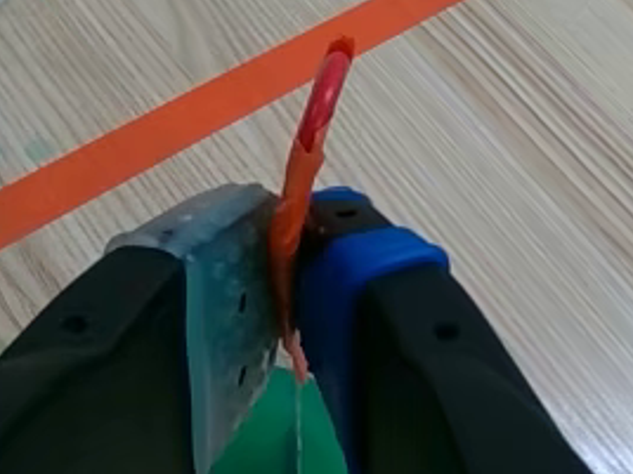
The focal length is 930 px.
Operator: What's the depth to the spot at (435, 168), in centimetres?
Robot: 33.2 centimetres
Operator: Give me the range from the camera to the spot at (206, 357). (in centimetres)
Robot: 11.3 centimetres
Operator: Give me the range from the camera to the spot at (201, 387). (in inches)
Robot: 4.5 inches
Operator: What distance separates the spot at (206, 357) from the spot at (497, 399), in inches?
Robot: 1.7 inches
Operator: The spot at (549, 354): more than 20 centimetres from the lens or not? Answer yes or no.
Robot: yes
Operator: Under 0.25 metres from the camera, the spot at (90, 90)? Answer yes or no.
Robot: no
